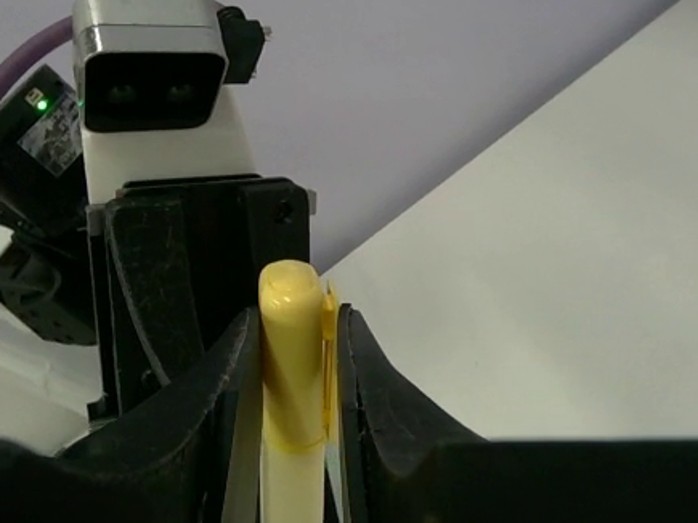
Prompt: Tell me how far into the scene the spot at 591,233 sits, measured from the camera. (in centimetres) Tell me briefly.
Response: Somewhere near 53.7cm.

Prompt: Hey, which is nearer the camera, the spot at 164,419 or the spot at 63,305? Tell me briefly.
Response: the spot at 164,419

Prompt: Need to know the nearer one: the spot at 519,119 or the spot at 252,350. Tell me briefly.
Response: The spot at 252,350 is the nearer one.

